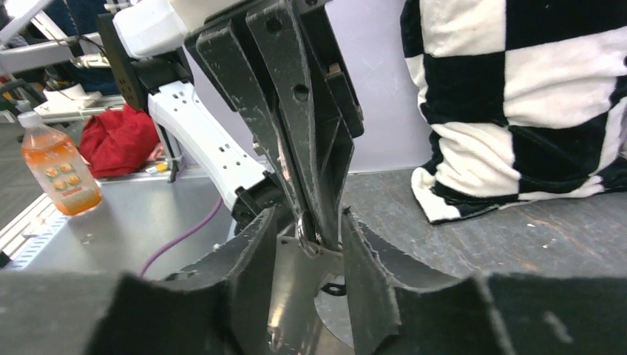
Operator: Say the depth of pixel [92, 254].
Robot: 0.546 m
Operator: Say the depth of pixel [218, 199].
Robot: 0.644 m
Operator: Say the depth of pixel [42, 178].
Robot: 0.570 m
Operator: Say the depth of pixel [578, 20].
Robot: 0.395 m
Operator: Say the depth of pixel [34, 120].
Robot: 0.562 m
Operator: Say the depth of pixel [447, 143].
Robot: 0.568 m
